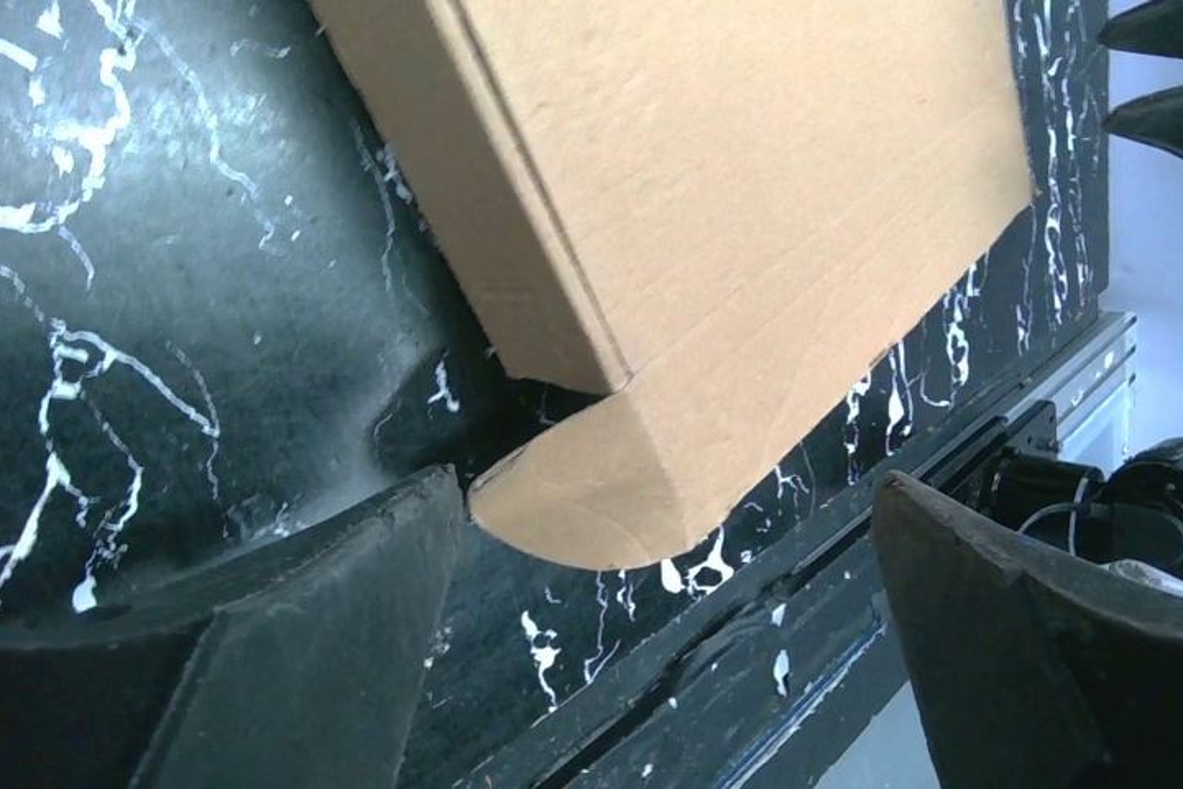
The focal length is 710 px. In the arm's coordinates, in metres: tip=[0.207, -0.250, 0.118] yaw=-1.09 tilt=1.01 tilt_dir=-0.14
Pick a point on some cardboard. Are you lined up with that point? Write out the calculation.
Cardboard: pixel (720, 176)
Spot straight below the gripper: (527, 449)
Gap right in the image: about 0.056 m
Gap up in the image: about 0.076 m
Image right, in the arm's axes = (cos(yaw), sin(yaw)) = (cos(-1.09), sin(-1.09)) = (0.462, -0.887)
Image up, in the arm's axes = (-sin(yaw), cos(yaw)) = (0.887, 0.462)
Move = gap right * image right + gap up * image up = 0.056 * (0.462, -0.887) + 0.076 * (0.887, 0.462) = (0.093, -0.015) m
Goal = tip + move = (0.207, -0.250) + (0.093, -0.015) = (0.300, -0.265) m
Length of the move = sqrt(0.093^2 + (-0.015)^2) = 0.094 m
Lined up (within 0.02 m)? 0.094 >= 0.02, so no
